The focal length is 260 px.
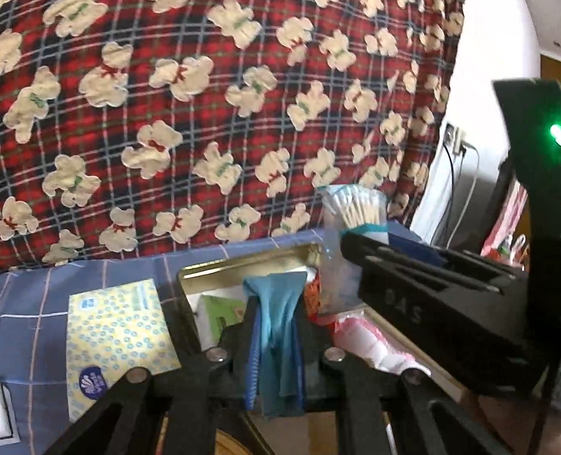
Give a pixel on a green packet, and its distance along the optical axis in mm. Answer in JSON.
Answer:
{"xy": [220, 310], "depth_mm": 176}

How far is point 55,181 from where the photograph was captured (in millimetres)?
216

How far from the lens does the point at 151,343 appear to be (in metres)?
0.161

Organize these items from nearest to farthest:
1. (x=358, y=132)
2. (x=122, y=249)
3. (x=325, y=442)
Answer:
(x=325, y=442), (x=122, y=249), (x=358, y=132)

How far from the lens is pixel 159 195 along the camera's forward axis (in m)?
0.314

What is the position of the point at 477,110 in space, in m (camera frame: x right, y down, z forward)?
(0.690, -0.418, 0.650)

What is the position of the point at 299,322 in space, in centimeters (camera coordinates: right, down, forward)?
(0.8, 3.7, 9.6)

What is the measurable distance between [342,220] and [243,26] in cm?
27.3

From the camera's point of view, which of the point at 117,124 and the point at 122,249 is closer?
the point at 117,124

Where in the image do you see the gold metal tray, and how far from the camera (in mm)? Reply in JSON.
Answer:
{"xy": [241, 265], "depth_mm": 303}

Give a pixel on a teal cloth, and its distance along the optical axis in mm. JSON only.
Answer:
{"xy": [279, 331], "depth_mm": 104}

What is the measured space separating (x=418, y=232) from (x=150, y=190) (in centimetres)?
78.3

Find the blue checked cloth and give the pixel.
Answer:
(19, 314)

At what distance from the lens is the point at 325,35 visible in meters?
0.317

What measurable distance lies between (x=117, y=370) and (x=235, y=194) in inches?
11.58

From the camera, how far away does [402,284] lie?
0.268 feet

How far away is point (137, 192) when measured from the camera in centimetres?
29.3

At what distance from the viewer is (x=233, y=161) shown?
354 mm

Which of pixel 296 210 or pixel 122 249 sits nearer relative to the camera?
pixel 122 249

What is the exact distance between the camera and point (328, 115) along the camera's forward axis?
0.394 meters

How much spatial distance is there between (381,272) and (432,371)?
22.3cm
